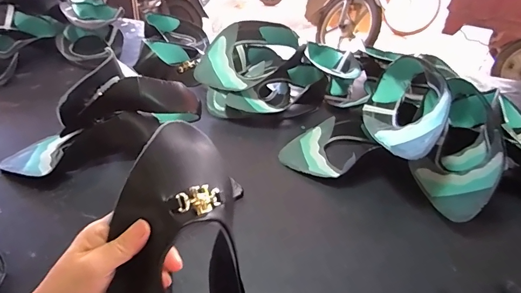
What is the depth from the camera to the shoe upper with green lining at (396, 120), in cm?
68.5
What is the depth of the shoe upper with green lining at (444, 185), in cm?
63.7
